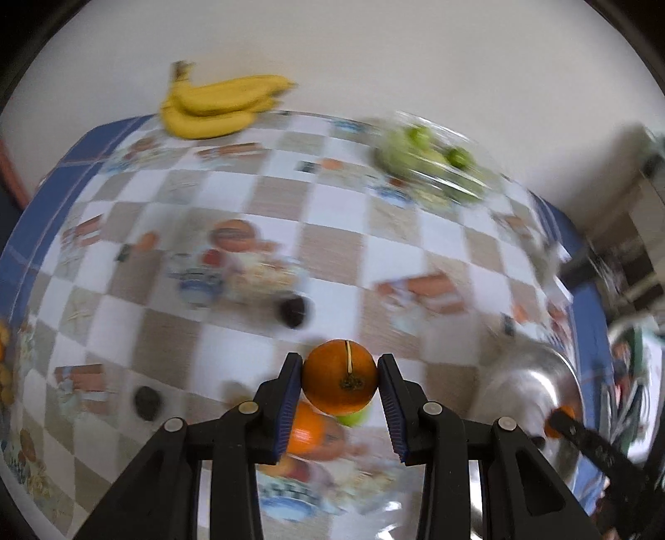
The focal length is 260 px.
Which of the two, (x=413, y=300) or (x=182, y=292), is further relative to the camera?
(x=413, y=300)

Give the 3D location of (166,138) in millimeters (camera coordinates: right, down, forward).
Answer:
(-281, -254, 292)

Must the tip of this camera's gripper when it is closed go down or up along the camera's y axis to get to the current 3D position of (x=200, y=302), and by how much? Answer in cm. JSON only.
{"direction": "up", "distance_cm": 2.6}

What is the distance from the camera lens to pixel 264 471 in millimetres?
149

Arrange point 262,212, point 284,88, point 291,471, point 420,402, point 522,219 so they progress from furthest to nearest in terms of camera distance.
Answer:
point 522,219 > point 284,88 > point 262,212 > point 291,471 > point 420,402

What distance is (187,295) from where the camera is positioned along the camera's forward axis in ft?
0.674

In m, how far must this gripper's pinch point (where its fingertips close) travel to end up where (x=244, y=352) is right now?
0.101

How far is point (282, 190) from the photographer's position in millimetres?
270

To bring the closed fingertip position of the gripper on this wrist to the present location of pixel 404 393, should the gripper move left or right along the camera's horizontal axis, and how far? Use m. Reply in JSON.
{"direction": "right", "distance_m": 0.023}

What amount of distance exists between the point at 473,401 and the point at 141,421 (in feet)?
1.009

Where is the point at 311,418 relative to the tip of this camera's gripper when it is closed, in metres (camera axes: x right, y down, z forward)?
(-0.017, 0.050, 0.026)

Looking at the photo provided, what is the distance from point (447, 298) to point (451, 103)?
340 millimetres

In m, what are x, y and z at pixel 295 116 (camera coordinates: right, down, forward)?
(-0.070, -0.296, 0.352)

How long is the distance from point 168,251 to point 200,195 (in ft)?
0.260

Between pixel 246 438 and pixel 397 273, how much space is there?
0.217m

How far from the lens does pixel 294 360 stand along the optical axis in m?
0.105

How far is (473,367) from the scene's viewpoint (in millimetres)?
224

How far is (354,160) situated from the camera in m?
0.317

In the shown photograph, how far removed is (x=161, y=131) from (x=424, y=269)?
1.552 feet

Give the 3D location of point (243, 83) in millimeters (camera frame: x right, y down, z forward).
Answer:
(-142, -317, 271)

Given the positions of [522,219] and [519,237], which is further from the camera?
[522,219]

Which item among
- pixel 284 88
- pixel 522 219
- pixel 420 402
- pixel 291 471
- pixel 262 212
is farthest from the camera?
pixel 522 219

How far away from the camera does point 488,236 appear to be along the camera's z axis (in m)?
0.305

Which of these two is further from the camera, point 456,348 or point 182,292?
point 456,348

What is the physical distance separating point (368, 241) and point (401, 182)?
0.398 ft

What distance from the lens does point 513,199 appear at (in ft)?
1.205

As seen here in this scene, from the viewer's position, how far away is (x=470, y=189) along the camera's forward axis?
29.1 centimetres
